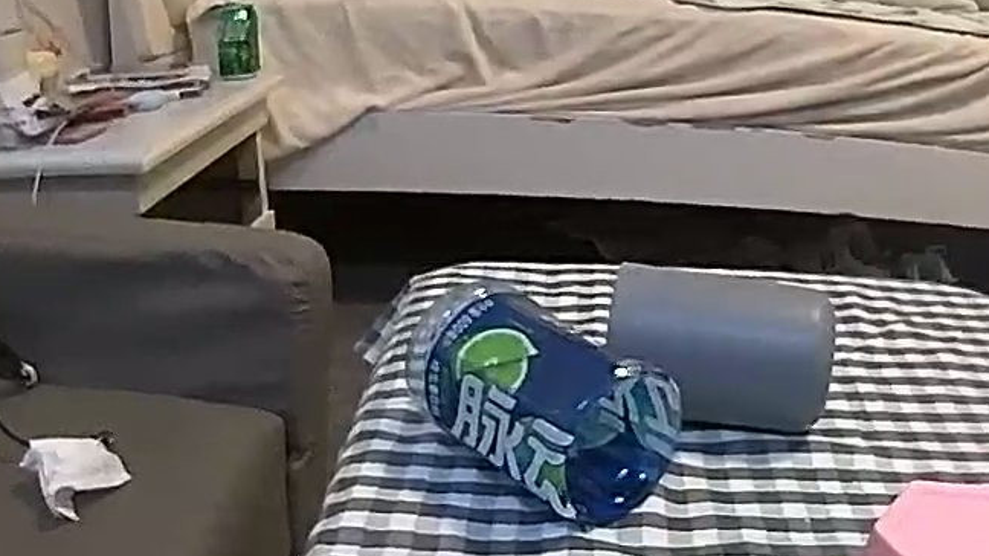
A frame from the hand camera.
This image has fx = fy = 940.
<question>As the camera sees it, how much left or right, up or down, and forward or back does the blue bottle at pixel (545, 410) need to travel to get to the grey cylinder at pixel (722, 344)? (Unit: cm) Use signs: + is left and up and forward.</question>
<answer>-7.4, 2.7, 6.7</answer>
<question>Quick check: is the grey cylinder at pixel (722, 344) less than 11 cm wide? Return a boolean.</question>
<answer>true</answer>
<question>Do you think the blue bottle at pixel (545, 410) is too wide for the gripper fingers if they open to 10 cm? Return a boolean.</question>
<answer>false</answer>
